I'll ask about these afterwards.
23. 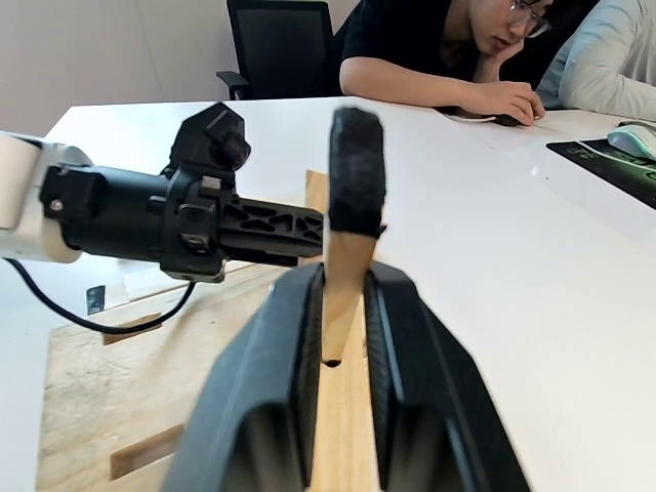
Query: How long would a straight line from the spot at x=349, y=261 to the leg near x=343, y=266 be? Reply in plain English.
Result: It comes to 3 mm.
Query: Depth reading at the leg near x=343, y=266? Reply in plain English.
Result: Maybe 87 mm.
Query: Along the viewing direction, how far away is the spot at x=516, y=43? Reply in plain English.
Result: I'd estimate 677 mm.
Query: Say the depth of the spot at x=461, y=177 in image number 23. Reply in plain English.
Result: Its depth is about 418 mm.
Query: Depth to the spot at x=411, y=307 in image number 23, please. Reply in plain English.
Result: It's 73 mm away.
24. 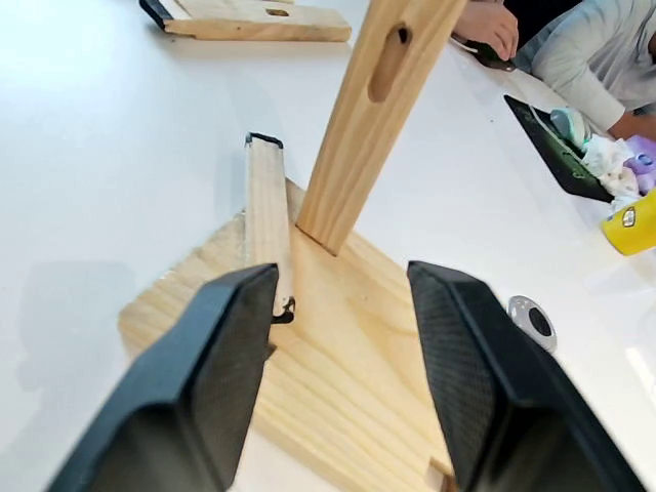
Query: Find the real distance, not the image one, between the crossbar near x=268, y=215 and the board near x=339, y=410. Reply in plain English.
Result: 115 mm or so.
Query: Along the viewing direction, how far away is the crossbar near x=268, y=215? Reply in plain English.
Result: I'd estimate 187 mm.
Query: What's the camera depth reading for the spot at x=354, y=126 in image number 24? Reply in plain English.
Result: It's 152 mm away.
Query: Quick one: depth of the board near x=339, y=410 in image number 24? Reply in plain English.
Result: Somewhere near 160 mm.
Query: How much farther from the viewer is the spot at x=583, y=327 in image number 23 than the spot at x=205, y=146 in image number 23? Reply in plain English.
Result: Just about 66 mm.
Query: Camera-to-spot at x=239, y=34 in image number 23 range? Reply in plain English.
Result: Its depth is about 1102 mm.
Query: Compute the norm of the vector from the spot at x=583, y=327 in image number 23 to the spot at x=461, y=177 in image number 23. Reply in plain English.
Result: Roughly 240 mm in a straight line.
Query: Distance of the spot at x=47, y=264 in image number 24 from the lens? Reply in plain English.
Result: 154 mm or so.
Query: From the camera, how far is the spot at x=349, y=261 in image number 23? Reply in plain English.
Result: 86 mm or so.
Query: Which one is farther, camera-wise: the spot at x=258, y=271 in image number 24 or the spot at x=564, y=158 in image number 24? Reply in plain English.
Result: Probably the spot at x=564, y=158 in image number 24.
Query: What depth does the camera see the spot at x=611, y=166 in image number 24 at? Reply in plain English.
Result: Approximately 583 mm.
